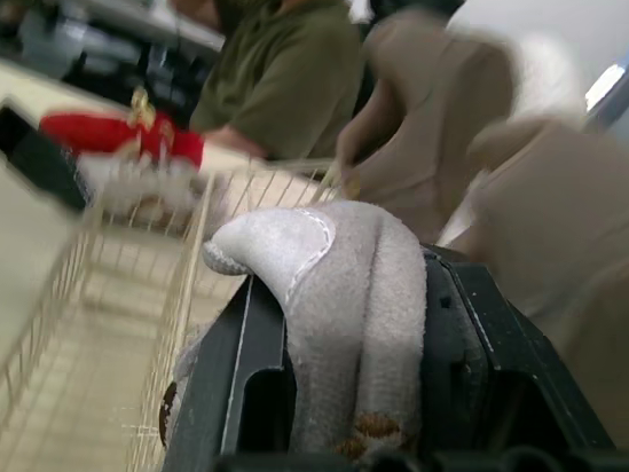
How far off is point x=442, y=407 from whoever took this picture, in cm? 6.1 cm
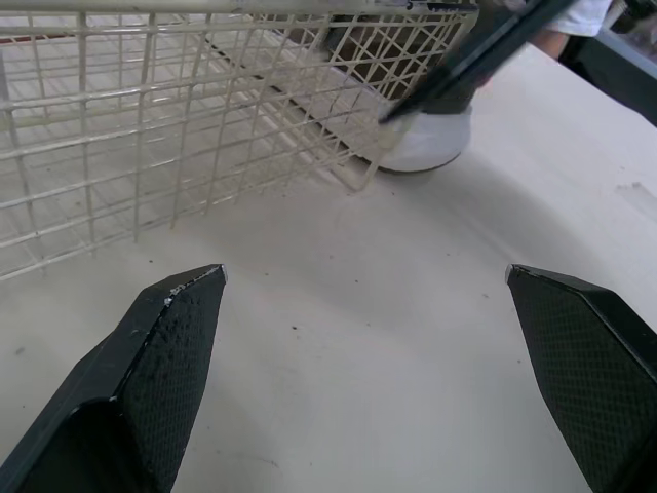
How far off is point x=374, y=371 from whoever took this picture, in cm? 16.5 cm
